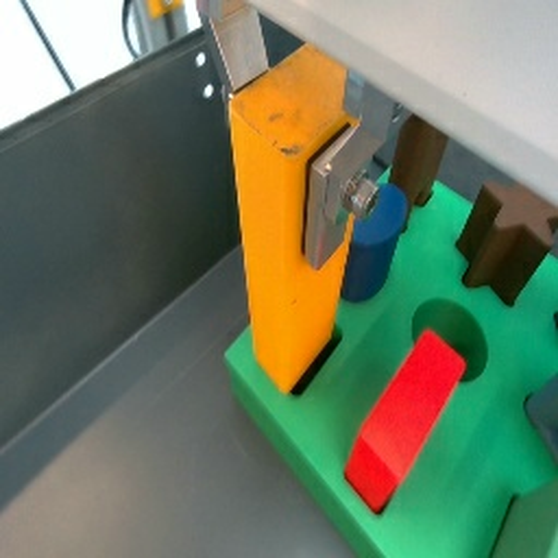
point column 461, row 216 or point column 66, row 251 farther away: Point column 461, row 216.
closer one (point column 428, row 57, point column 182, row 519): Point column 428, row 57.
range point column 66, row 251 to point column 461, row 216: 32.2 cm.
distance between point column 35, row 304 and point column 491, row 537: 31.2 cm.
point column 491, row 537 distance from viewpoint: 18.4 cm.
